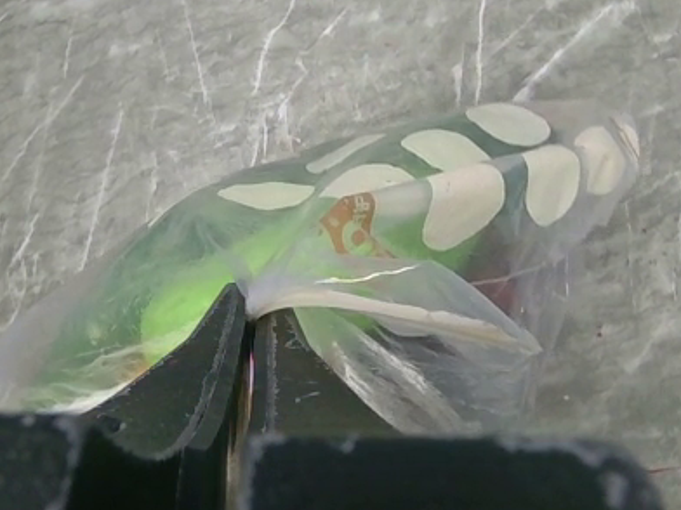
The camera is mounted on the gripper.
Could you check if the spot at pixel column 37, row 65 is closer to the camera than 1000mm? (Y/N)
Y.
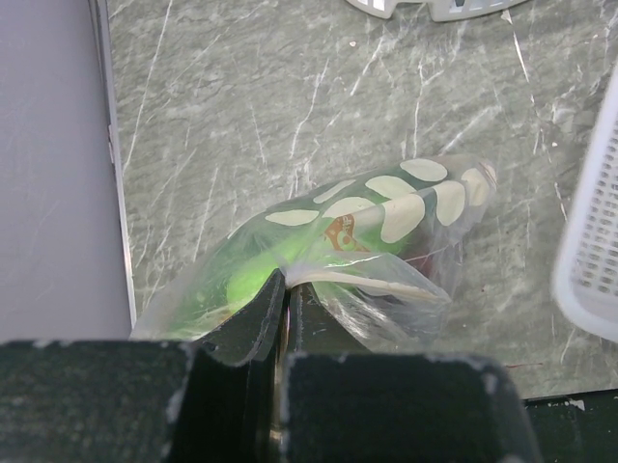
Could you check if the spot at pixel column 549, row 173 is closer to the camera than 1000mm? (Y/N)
Y.
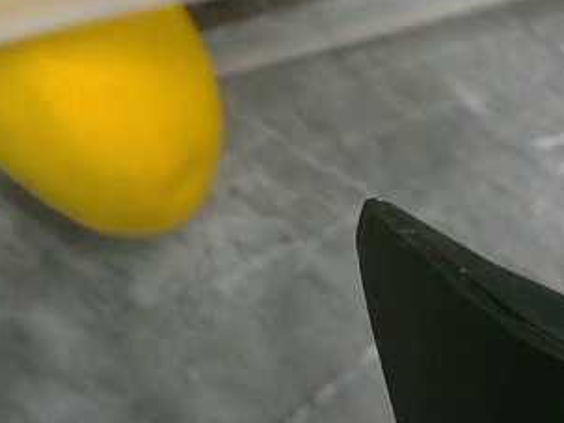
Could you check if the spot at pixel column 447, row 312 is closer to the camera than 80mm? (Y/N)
N.
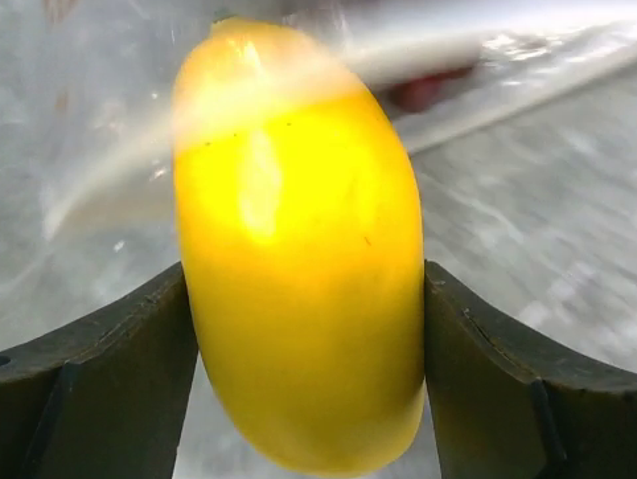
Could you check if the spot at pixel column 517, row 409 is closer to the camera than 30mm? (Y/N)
N.
